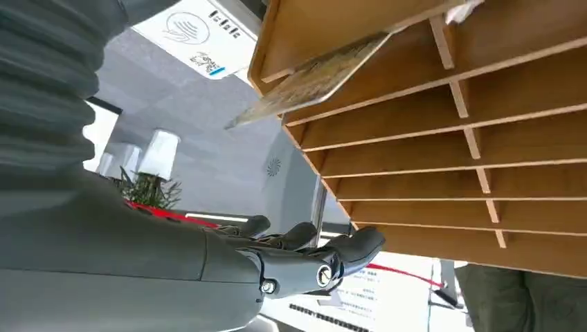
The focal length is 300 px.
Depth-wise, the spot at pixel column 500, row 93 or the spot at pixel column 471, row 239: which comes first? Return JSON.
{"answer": "spot at pixel column 500, row 93"}
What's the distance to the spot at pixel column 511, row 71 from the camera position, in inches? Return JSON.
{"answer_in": 4.9}
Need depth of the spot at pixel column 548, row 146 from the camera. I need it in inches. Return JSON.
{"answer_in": 5.0}
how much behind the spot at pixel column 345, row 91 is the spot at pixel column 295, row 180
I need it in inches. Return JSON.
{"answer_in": 46.3}
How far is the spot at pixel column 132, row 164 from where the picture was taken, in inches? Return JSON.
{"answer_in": 133.2}
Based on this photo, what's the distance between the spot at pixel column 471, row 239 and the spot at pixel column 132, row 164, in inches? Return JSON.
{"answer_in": 147.0}
